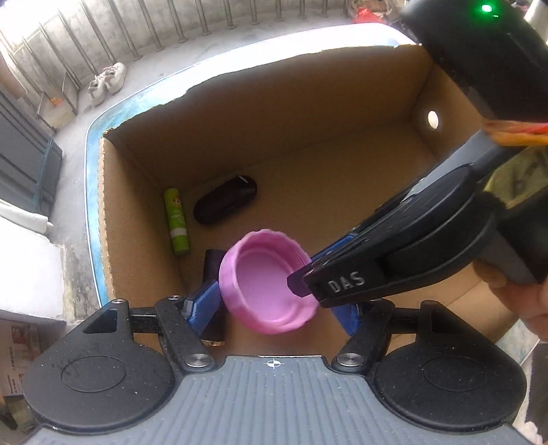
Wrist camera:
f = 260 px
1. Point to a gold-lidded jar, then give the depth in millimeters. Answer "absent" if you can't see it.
absent
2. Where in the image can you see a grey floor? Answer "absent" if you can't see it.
column 154, row 73
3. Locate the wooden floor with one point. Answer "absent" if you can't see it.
absent
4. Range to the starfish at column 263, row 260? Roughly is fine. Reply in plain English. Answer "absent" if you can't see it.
absent
